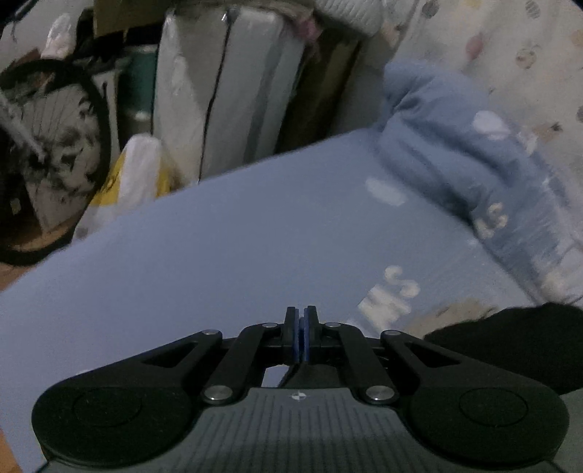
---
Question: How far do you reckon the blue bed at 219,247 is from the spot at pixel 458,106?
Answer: about 0.61 m

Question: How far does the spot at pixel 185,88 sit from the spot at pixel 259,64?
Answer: about 0.22 m

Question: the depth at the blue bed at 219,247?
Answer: about 0.25 m

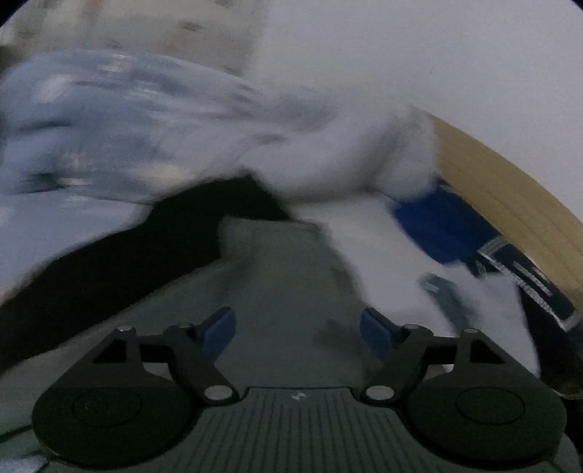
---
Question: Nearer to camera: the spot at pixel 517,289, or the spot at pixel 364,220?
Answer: the spot at pixel 517,289

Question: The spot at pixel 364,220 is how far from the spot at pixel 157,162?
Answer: about 0.55 m

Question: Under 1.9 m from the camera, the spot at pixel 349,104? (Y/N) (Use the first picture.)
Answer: Y

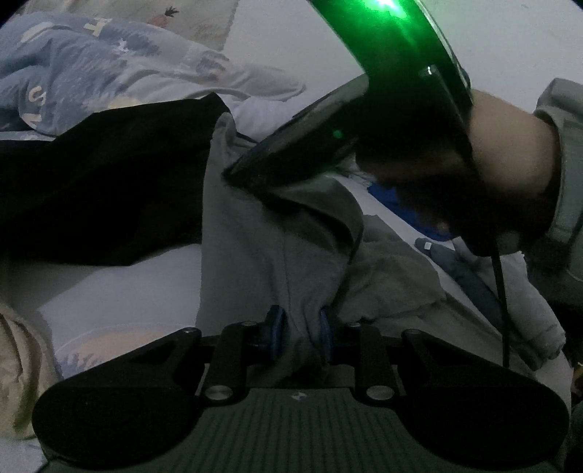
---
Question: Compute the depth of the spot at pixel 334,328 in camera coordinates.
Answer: about 0.10 m

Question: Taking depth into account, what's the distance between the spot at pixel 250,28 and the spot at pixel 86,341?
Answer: about 1.21 m

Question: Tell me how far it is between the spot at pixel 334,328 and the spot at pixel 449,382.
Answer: about 0.05 m

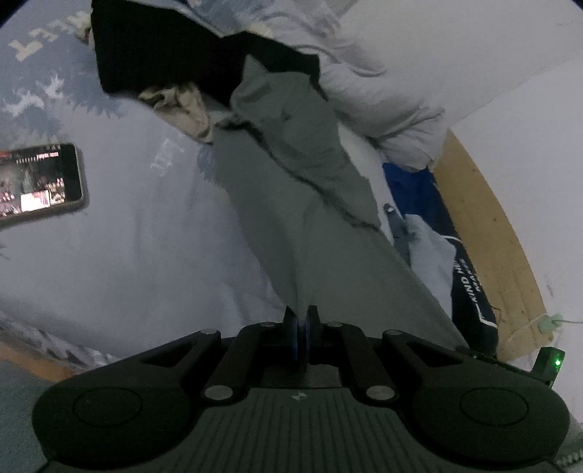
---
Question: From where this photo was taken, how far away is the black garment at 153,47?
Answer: about 0.25 m

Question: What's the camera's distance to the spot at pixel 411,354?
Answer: about 0.08 m

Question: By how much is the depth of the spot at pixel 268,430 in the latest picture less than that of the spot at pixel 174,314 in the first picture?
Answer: 0.15 m

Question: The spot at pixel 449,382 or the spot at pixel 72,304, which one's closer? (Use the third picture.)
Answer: the spot at pixel 449,382

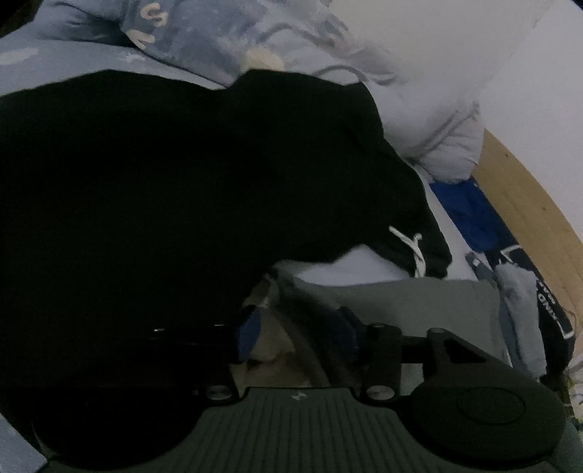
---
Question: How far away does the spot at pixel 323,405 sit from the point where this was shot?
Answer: about 0.06 m

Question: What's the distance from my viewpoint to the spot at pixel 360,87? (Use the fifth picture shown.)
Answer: about 0.39 m

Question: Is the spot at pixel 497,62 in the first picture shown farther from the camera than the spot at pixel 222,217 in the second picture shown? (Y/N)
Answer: Y

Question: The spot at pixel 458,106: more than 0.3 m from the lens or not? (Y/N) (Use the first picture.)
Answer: Y

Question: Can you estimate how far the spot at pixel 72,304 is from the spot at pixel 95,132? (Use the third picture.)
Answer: about 0.25 m

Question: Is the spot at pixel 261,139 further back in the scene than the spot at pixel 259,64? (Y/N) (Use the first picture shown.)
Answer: Y

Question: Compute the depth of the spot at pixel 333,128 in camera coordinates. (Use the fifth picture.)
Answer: about 0.32 m

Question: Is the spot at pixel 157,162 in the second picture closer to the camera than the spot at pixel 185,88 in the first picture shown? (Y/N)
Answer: Y

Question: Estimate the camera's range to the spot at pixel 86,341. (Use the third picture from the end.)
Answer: about 0.12 m

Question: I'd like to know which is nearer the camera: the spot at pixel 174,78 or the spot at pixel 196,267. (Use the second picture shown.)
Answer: the spot at pixel 196,267

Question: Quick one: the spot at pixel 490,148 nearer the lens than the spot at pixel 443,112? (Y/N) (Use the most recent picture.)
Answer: N

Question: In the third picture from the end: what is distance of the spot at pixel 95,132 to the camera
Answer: about 0.25 m

